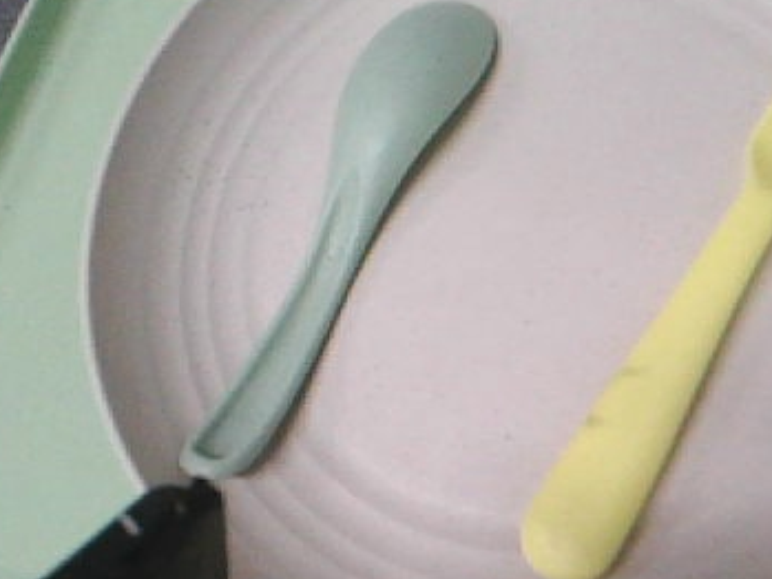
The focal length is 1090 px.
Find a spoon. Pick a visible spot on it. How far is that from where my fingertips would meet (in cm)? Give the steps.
Where the fingertips would meet: at (518, 558), depth ≈ 11.7 cm
Spoon: at (355, 208), depth ≈ 28.6 cm
Ahead = object depth − fingertip depth = 28.6 − 11.7 = 16.9 cm
Right of the fingertips ≈ -3.9 cm
Down from the fingertips ≈ -4.5 cm
Distance = √(ahead² + right² + down²) = √(16.9² + (-3.9)² + (-4.5)²) = 17.9 cm
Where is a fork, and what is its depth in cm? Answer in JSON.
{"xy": [720, 297], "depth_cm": 25.9}
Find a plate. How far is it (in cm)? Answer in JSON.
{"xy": [565, 228], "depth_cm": 28.1}
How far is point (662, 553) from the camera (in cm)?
24.6
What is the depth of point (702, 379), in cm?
25.5
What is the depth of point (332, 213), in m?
0.29
